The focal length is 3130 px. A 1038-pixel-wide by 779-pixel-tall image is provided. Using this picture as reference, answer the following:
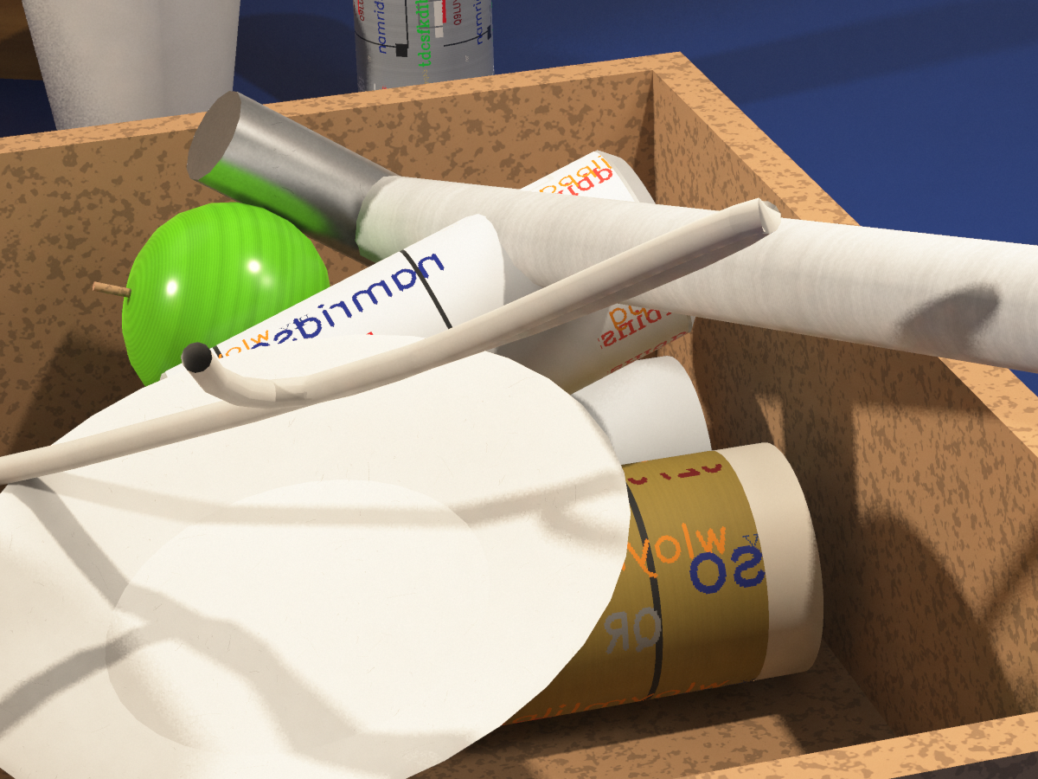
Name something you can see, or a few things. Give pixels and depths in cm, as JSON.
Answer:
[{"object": "plate", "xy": [306, 576], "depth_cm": 73.9}]

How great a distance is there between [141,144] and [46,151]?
2.7cm

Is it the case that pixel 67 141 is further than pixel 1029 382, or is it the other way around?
pixel 1029 382

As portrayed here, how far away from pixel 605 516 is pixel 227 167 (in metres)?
0.186

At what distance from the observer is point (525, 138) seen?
3.061 feet

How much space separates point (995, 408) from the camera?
718mm

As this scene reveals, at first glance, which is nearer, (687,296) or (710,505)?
(687,296)

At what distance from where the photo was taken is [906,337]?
0.641m

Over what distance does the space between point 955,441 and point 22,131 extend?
1.984ft

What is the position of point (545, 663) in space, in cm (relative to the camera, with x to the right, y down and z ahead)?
(0.6, 5.9, 67.9)

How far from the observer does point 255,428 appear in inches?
30.47

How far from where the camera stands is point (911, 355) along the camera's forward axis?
2.499 feet

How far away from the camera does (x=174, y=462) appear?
2.526ft

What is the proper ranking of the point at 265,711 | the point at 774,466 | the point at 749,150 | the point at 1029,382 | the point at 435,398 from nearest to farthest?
the point at 265,711, the point at 435,398, the point at 774,466, the point at 749,150, the point at 1029,382

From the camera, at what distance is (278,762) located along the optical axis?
0.689 meters

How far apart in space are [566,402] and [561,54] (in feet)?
1.927

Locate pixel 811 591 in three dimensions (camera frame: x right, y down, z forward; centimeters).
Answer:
(7.5, 5.2, 80.7)

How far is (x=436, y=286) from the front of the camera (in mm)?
785
